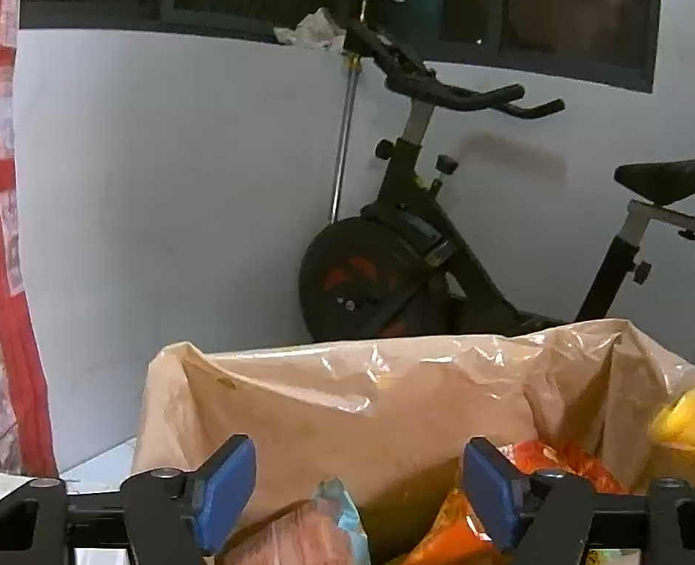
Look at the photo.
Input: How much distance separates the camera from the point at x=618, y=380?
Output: 33 centimeters
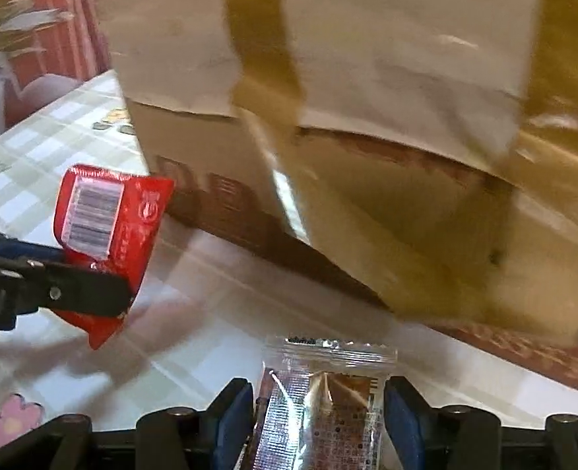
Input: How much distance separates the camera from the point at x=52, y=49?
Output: 54 centimeters
